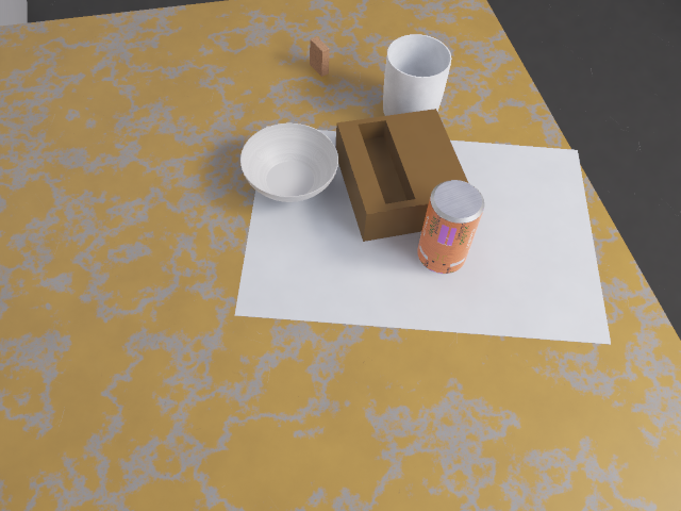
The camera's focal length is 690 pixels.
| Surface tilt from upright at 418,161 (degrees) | 90 |
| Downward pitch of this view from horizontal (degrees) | 56 |
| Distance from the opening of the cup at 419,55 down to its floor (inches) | 4.2 |
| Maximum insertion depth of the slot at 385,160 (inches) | 1.3 |
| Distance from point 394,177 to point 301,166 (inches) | 5.4 |
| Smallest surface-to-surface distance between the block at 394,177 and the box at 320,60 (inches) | 6.4 |
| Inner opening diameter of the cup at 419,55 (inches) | 3.5 |
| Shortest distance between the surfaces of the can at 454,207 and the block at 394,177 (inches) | 0.4 |
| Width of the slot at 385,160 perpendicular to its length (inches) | 1.6 |
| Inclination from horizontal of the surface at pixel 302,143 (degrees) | 51 |
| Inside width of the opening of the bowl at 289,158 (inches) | 5.2 |
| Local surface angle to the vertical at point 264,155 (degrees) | 45 |
